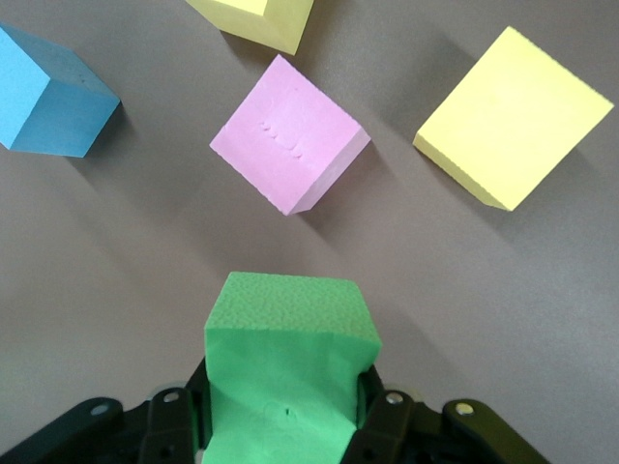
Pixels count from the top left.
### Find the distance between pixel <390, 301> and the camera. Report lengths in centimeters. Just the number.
26.0

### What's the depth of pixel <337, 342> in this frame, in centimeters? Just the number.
12.7

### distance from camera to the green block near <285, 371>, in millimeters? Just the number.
128

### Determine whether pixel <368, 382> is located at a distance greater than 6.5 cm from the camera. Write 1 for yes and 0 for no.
1

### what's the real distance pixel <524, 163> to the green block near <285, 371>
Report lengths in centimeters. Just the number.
14.5

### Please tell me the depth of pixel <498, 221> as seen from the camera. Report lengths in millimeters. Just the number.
238

